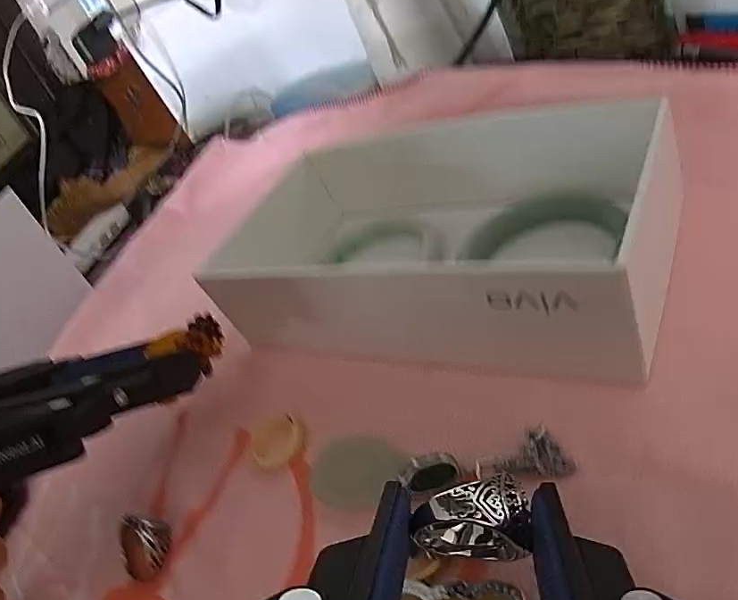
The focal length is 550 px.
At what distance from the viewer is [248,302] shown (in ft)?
0.749

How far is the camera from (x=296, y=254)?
28.3cm

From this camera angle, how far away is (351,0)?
36.8 cm

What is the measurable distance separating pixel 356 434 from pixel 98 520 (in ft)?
0.501

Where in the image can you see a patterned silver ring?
(473, 517)

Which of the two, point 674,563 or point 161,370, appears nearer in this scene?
point 674,563

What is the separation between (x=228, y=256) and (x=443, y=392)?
12.6 centimetres

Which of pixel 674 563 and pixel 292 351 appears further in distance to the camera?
pixel 292 351

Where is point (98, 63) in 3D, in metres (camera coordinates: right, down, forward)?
(-0.370, -0.317, 0.621)

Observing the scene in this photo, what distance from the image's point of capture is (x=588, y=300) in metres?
0.131

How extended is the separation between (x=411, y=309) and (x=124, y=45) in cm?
69.4

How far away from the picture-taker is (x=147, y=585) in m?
0.186

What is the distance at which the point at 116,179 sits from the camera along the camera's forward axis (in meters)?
2.272

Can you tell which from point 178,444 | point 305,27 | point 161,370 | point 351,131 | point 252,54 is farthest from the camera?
point 252,54

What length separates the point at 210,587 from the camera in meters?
0.170

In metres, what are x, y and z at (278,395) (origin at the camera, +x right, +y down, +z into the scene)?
(-0.038, 0.039, 0.226)

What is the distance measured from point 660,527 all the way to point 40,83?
3.240m

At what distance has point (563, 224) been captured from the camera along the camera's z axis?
21.2cm
